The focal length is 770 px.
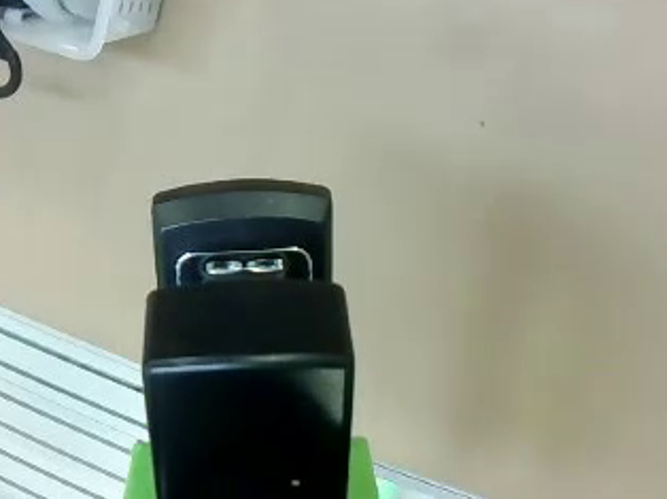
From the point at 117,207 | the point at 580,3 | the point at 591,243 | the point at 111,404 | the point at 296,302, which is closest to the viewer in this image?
the point at 296,302

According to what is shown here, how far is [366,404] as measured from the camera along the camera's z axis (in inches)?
15.23

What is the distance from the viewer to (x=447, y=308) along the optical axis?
36.6 centimetres

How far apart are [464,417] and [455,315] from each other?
0.055 m

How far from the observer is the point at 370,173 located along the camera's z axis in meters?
0.354

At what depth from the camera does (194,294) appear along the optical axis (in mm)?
116

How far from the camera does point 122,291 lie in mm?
395

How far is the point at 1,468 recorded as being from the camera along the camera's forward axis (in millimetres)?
616

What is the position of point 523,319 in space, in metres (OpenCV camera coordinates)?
(0.091, 0.033, 0.360)

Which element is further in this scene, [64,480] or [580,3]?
[64,480]

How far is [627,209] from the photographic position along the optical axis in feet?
1.107

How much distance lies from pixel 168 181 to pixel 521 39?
0.597ft

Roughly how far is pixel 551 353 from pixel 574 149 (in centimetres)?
9.8

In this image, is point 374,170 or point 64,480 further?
point 64,480

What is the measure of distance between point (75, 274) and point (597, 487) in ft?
0.988

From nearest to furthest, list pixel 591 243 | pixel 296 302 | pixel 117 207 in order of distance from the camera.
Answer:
pixel 296 302 < pixel 591 243 < pixel 117 207

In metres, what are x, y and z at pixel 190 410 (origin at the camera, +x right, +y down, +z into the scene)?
(-0.020, 0.023, 0.107)

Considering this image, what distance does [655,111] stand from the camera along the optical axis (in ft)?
1.059

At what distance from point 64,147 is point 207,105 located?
0.083m

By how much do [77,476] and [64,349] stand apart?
0.392 ft

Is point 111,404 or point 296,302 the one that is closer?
point 296,302

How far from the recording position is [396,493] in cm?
54.3

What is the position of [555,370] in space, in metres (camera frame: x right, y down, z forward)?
(0.110, 0.058, 0.364)
